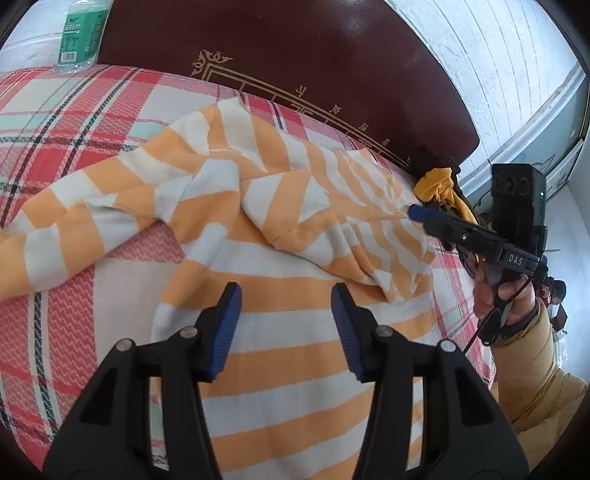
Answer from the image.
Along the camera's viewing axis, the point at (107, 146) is 12.3 cm out.
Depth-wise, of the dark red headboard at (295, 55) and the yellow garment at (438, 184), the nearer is the dark red headboard.
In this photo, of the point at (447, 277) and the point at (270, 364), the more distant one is the point at (447, 277).
